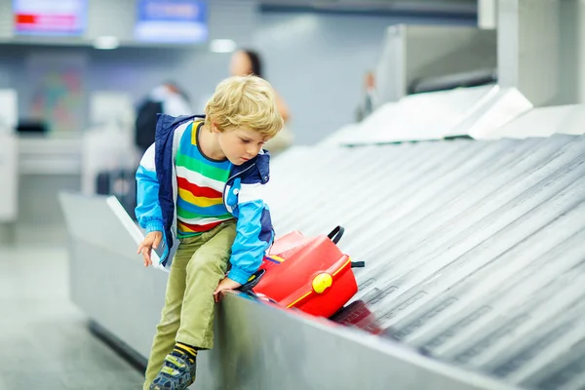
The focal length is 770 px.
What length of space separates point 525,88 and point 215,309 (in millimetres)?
2485

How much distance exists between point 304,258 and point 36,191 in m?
8.99

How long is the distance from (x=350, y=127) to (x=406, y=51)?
0.86 meters

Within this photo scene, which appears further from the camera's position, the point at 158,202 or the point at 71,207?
the point at 71,207

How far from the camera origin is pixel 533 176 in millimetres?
2773

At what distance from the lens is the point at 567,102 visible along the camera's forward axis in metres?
4.19

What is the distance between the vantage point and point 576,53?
163 inches

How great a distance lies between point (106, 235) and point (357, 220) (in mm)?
1269

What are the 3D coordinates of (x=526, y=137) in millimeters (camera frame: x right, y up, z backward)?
(1012, 247, -3332)

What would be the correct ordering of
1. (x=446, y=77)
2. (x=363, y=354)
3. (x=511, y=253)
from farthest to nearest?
1. (x=446, y=77)
2. (x=511, y=253)
3. (x=363, y=354)

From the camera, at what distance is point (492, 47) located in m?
6.29

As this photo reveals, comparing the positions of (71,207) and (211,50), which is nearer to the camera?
(71,207)

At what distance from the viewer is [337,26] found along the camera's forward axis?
45.4ft

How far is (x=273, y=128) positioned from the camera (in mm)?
2164

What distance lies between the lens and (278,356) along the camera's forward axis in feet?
6.54

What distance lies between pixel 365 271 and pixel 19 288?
4.00 meters

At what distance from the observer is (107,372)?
3.40m

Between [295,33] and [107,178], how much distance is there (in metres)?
4.91

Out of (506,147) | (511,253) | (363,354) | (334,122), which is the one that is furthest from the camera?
(334,122)

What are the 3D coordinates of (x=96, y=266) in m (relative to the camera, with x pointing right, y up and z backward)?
(-1.04, -0.38, -4.07)

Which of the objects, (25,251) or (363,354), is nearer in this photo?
(363,354)

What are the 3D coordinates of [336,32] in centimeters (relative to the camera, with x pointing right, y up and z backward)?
(80, 293, -1386)

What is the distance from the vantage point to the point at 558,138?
3078 millimetres
